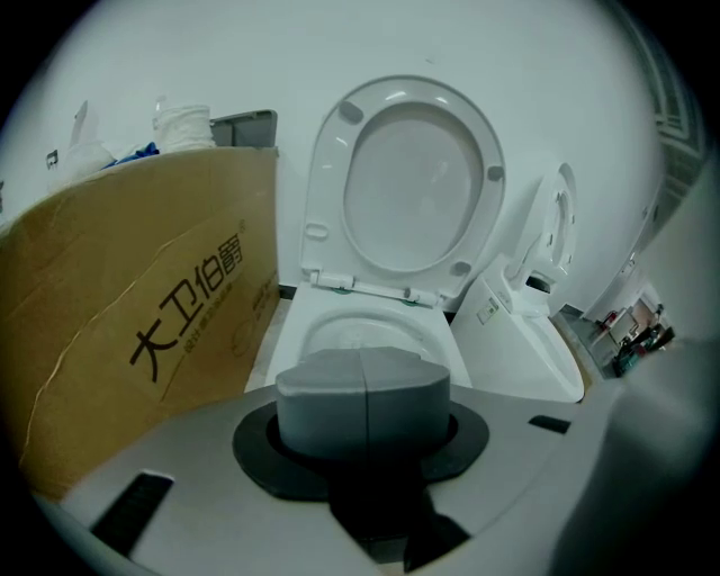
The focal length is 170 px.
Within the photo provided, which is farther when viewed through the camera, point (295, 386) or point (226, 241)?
point (226, 241)

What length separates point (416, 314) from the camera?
378 millimetres

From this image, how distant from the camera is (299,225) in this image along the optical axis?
1.907 feet

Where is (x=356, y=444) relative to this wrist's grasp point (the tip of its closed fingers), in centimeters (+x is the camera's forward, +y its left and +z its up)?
(-5.0, 0.9, -1.7)

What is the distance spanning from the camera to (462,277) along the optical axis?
339 millimetres

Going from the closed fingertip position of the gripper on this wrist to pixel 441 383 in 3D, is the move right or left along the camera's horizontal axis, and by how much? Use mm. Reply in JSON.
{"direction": "right", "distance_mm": 30}

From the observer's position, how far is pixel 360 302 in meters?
0.368

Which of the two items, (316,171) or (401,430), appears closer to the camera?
(401,430)

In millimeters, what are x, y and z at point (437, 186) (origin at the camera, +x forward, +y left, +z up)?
(255, -136, 181)

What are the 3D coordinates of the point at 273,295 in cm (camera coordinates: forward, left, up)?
(68.8, 36.9, -2.6)

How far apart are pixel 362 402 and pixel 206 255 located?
1.196 feet

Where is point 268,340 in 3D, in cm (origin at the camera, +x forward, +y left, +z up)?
(62.6, 37.0, -20.8)

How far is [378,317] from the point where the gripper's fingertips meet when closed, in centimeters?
28.4

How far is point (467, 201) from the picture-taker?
0.876 ft

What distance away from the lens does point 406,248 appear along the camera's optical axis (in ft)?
1.030

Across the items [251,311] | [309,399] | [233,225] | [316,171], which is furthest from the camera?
[251,311]

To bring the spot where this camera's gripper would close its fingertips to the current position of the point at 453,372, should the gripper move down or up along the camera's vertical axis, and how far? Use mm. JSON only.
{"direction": "down", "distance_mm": 106}

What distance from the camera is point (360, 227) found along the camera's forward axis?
28.9cm

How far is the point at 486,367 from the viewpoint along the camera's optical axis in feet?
1.776

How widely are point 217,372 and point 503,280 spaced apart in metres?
0.935

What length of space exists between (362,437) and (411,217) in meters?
0.311

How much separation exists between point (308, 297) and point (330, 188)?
208 mm

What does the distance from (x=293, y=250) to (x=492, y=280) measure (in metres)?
0.811

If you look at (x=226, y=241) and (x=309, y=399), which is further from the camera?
(x=226, y=241)

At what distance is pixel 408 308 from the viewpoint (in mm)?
385

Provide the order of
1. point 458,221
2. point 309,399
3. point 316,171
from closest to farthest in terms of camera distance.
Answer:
point 309,399, point 316,171, point 458,221

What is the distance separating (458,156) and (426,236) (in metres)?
0.158
